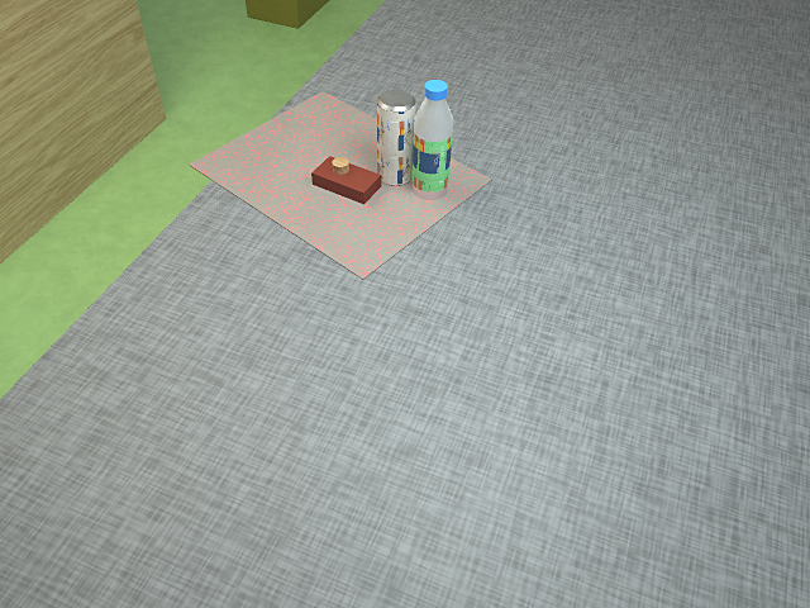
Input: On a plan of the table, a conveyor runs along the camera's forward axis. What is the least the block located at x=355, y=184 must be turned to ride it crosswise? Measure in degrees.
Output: 29
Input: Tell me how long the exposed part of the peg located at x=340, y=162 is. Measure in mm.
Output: 13
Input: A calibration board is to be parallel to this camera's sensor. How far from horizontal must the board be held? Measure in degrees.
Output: 42
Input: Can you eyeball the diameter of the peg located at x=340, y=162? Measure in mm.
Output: 24
